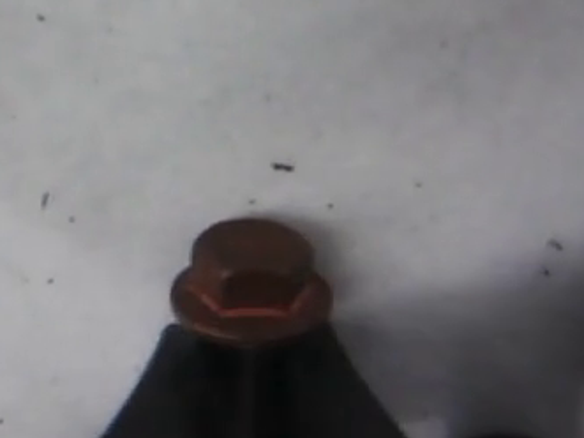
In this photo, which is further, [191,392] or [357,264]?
[357,264]

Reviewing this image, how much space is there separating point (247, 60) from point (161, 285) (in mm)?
34

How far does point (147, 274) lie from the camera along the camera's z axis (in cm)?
12.0

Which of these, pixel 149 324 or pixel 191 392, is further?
pixel 149 324

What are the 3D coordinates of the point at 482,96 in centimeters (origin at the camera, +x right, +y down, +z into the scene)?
(2.3, -1.5, 10.7)

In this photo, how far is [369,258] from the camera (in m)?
0.116

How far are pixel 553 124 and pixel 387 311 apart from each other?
3.2 cm

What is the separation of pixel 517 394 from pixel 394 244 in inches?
1.04

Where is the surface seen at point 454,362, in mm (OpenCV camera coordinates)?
(22, 19, 119)

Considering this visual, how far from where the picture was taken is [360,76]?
0.355ft

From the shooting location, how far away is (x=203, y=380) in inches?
3.89

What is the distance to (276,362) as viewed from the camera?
4.18 inches

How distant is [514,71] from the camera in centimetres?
10.6

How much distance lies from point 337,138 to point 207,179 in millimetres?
18

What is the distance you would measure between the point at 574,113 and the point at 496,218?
0.63 inches

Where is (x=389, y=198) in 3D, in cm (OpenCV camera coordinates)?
(1.3, -0.3, 11.3)

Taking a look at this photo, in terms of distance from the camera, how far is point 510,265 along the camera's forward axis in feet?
0.374

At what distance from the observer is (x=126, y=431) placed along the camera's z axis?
0.087 m

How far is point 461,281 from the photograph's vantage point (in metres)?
0.116
